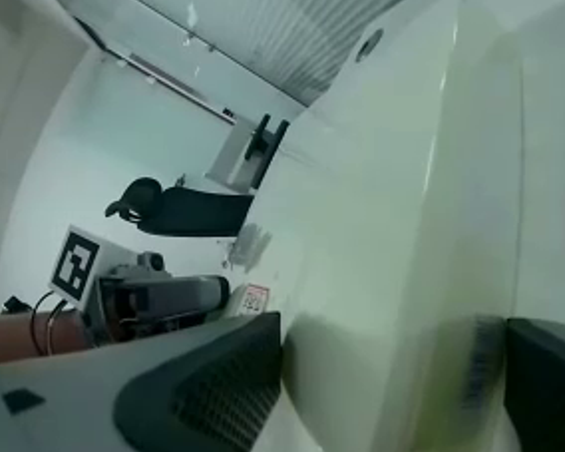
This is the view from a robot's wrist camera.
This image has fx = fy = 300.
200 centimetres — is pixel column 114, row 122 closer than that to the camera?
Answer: No
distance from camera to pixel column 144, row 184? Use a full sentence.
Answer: Pixel column 144, row 184 is at a depth of 128.1 centimetres.
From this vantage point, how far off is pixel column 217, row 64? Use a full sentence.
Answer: Pixel column 217, row 64 is at a depth of 118.5 centimetres.
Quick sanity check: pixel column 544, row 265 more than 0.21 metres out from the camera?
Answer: No
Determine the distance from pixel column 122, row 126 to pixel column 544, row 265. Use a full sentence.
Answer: The segment joining pixel column 122, row 126 and pixel column 544, row 265 has a length of 331.8 centimetres.
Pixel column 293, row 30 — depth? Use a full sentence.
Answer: Relative to the camera, pixel column 293, row 30 sits at a depth of 68.2 centimetres.
